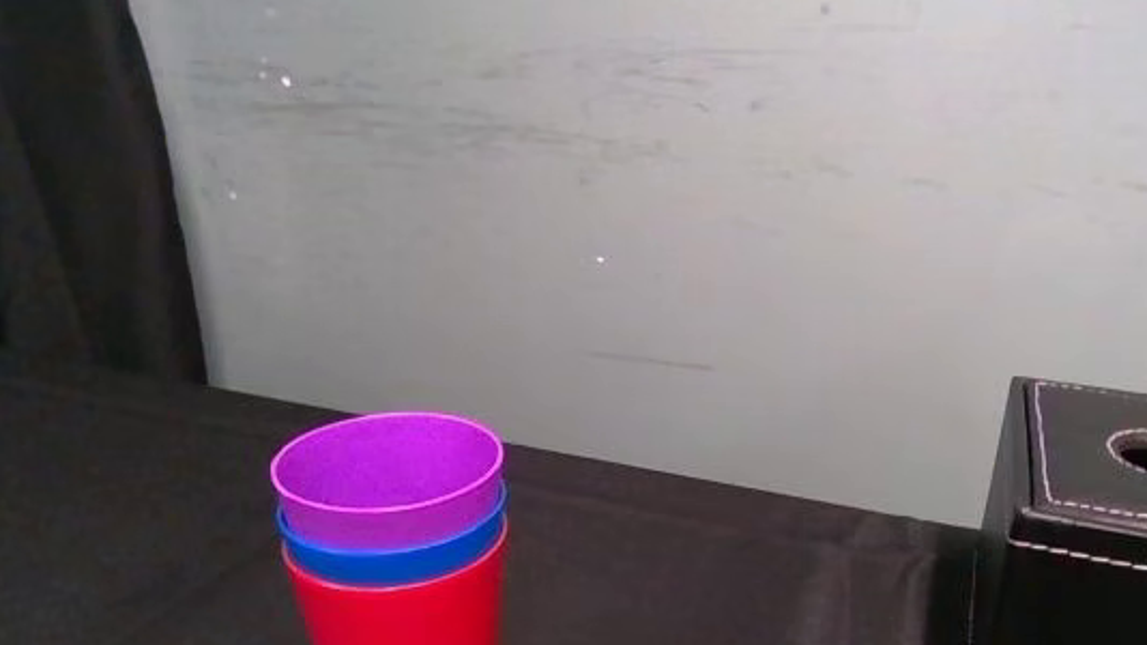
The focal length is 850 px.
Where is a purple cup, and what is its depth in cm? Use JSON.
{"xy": [374, 480], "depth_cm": 26.9}
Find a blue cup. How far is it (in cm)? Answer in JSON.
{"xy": [417, 562], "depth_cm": 22.0}
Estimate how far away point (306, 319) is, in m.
0.881
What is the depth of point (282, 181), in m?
0.829
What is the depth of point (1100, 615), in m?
0.246
